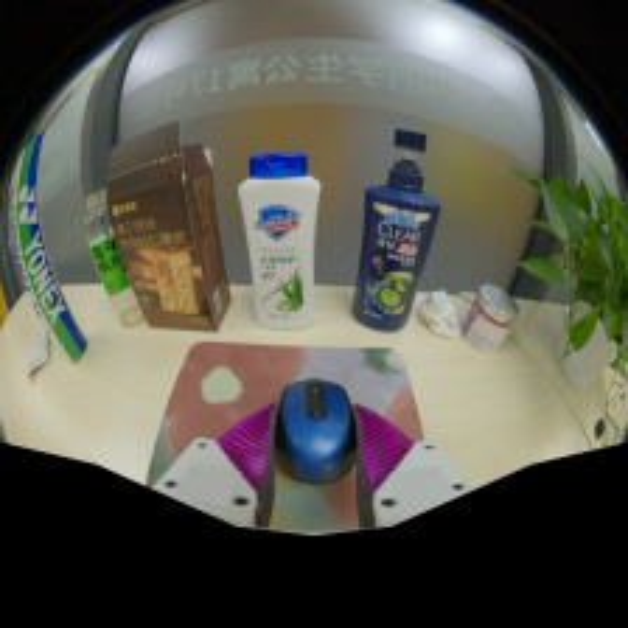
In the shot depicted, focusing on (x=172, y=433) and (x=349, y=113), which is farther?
(x=349, y=113)

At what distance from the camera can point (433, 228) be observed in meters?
0.219

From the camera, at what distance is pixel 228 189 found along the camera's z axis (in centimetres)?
37.6

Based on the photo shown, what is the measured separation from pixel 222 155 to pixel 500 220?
0.549 metres

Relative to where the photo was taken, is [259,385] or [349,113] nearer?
[259,385]

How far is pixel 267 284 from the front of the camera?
0.265m

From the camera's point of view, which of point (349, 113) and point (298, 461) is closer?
point (298, 461)

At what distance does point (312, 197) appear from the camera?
211mm

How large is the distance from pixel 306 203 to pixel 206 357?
0.662 ft

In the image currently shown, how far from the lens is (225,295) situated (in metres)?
0.324

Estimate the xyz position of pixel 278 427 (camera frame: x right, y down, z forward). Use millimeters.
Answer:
(-20, 64, 125)

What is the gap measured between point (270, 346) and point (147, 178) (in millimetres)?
233

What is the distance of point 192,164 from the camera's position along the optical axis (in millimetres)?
184

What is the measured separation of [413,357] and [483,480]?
17.5 centimetres

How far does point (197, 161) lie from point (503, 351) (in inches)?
17.95

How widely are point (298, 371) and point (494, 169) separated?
1.623ft

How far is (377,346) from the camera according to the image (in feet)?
0.947

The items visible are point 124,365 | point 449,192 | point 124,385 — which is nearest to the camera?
point 124,385

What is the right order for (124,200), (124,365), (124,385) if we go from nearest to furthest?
1. (124,200)
2. (124,385)
3. (124,365)

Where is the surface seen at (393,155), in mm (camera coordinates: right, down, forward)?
(131, -259, 327)

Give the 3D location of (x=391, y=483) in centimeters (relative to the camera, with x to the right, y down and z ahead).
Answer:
(2.8, 6.2, 7.0)

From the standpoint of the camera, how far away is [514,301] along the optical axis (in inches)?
10.16

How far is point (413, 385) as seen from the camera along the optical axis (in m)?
0.245
